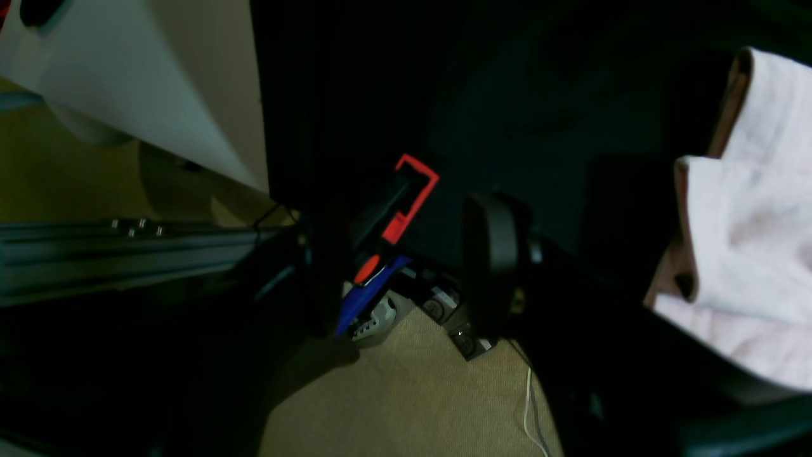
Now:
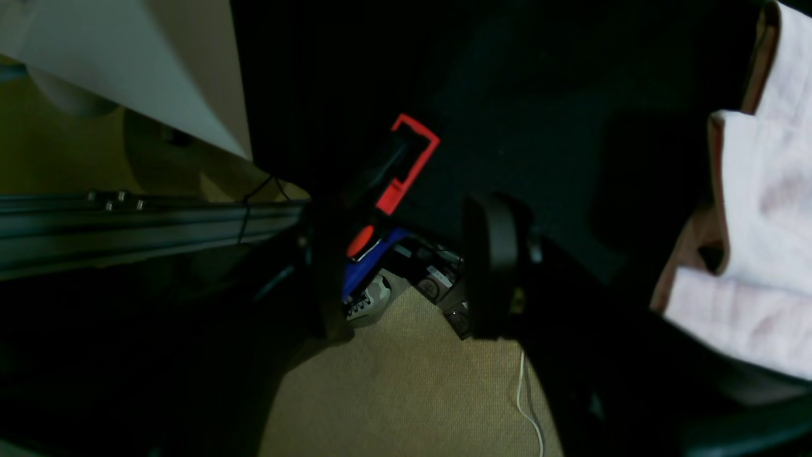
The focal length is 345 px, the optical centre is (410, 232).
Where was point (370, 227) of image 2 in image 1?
[377, 256]
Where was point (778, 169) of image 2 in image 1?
[745, 205]
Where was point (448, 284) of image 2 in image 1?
[452, 305]
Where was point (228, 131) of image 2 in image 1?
[245, 165]
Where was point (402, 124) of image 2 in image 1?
[404, 163]
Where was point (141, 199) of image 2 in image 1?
[160, 225]
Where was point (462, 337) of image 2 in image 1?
[467, 358]
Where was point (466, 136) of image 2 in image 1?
[463, 172]
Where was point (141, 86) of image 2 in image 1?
[166, 124]
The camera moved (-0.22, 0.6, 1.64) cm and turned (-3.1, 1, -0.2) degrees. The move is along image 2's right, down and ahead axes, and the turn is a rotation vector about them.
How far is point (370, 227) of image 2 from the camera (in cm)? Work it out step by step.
Same point in image 1: (377, 256)
Lens distortion: small
With the camera's turn undone = (377, 256) rotated by (3.1, -1, 0.2) degrees = (371, 237)
Parallax in y = 237 − 227 = 10 px
Pixels from centre = 237 − 232 = 5 px
Depth = (focal length × move down − pixels from centre × move ahead) / parallax = (345 × 0.6 − 5 × 1.64) / 10 = (207 − 8.2) / 10 = 198.8 / 10 = 19.9 cm
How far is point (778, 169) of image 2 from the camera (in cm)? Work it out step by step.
Same point in image 1: (745, 205)
Lens distortion: small
With the camera's turn undone = (745, 205) rotated by (3.1, -1, 0.2) degrees = (735, 188)
Parallax in x = 735 − 778 = -43 px
Pixels from centre = 735 − 410 = 325 px
Depth = (focal length × move right − pixels from centre × move ahead) / parallax = (345 × (-0.22) − 325 × 1.64) / (-43) = (-75.9 − 533) / (-43) = -608.9 / (-43) = 14.2 cm
